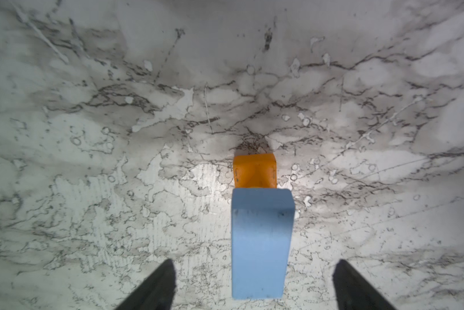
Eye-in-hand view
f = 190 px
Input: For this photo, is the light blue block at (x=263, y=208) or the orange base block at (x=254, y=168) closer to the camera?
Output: light blue block
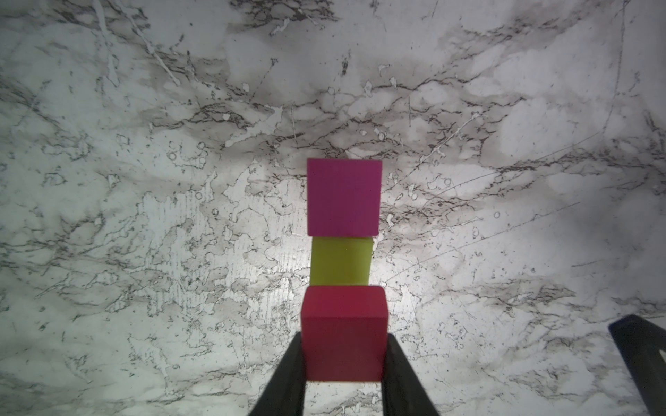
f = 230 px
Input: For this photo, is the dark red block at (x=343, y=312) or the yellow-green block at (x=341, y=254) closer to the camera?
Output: dark red block
